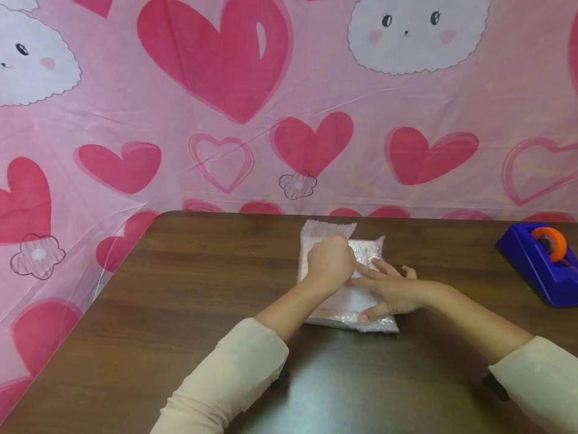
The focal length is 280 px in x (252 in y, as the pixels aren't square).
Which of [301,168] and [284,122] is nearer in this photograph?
[284,122]

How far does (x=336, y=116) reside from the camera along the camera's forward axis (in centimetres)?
51.0

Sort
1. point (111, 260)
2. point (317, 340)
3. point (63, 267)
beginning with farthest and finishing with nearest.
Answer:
point (111, 260), point (63, 267), point (317, 340)

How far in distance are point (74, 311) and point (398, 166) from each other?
2.326ft

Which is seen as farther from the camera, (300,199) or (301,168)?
(300,199)

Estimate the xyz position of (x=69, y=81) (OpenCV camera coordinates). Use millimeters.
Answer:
(-366, -250, 443)

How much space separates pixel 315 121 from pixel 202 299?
41.7 centimetres

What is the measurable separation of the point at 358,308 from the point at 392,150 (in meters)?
0.330

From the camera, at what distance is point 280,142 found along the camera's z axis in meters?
0.551

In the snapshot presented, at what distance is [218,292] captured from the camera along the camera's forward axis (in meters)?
0.515

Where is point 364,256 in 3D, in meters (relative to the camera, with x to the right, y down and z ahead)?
(0.145, 0.084, 0.546)

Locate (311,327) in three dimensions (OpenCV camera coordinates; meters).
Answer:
(0.036, 0.200, 0.458)

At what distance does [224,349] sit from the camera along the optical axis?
30.2 cm

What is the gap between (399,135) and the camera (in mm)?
525

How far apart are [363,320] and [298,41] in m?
0.482

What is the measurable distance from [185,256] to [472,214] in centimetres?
63.6

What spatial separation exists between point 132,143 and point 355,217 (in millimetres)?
524

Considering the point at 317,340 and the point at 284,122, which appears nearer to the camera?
the point at 317,340

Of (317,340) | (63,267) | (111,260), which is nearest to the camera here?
(317,340)

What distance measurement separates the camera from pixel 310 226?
1.879 feet

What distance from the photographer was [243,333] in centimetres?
30.9

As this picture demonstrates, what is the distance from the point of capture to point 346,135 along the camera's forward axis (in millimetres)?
536

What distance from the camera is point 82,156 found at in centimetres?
51.2
